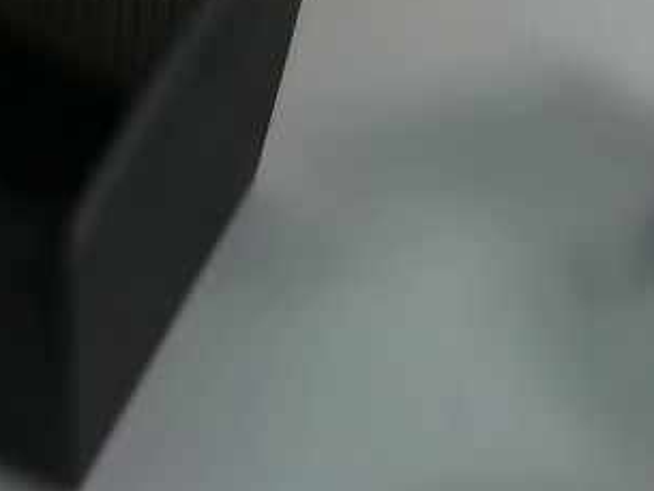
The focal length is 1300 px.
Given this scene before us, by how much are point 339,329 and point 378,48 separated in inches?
2.51

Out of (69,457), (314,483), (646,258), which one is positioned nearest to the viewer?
(69,457)

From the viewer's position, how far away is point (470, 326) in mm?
256

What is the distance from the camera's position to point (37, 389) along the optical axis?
19.0 centimetres

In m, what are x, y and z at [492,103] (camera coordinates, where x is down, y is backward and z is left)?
(-0.030, -0.277, -0.035)

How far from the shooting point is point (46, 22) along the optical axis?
0.836ft

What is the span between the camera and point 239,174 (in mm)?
238

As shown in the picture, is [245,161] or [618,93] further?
[618,93]

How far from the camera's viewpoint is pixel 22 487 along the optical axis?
0.747 feet

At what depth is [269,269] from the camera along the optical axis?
0.833 feet

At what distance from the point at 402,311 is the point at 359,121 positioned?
0.139ft

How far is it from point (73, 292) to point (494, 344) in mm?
111

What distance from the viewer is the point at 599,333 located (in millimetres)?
261

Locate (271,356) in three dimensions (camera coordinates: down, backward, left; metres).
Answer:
(0.021, -0.247, 0.011)

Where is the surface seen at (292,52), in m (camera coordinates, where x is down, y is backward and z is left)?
(-0.040, -0.275, 0.007)

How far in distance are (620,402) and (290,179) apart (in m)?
0.079

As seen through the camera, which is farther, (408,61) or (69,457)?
(408,61)

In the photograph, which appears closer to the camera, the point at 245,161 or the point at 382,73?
the point at 245,161

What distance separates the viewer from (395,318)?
254 millimetres

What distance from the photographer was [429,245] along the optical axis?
0.262 meters

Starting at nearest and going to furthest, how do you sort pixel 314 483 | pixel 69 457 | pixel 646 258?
pixel 69 457, pixel 314 483, pixel 646 258

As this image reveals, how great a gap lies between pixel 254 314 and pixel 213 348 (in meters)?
0.011

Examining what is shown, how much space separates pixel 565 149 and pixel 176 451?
0.105 metres
